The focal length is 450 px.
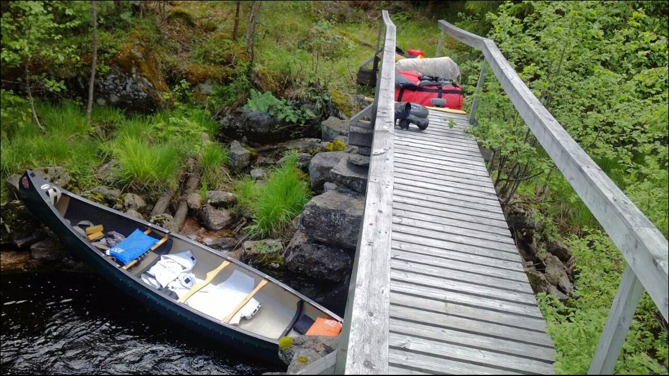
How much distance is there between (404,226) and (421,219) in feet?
0.65

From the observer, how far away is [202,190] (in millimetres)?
7824

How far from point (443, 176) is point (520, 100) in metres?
1.06

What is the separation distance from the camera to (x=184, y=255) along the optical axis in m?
6.44

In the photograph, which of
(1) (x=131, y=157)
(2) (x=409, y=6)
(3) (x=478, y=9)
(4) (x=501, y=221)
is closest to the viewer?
(4) (x=501, y=221)

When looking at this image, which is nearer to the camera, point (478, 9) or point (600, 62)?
point (600, 62)

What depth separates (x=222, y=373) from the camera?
5594 mm

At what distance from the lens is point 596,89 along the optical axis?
14.8 feet

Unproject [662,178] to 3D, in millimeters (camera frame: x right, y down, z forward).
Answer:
(1648, -46, 2252)

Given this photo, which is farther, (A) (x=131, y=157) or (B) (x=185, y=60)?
(B) (x=185, y=60)

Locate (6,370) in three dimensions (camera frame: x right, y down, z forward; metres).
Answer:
(-3.75, 2.10, 5.12)

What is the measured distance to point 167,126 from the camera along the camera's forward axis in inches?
340

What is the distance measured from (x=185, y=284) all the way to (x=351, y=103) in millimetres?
5291

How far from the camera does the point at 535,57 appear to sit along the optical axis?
484 cm

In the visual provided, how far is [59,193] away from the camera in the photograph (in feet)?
22.1

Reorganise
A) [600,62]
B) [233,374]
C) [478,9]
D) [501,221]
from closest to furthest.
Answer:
1. [501,221]
2. [600,62]
3. [233,374]
4. [478,9]

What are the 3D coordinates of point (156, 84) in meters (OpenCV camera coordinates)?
(-3.64, -2.11, 9.14)

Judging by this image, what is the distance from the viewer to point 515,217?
20.0 ft

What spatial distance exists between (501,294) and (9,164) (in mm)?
7822

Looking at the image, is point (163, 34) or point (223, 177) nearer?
point (223, 177)

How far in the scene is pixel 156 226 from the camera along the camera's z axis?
21.8ft

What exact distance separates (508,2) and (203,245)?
5.15 meters

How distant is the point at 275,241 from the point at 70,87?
5539mm
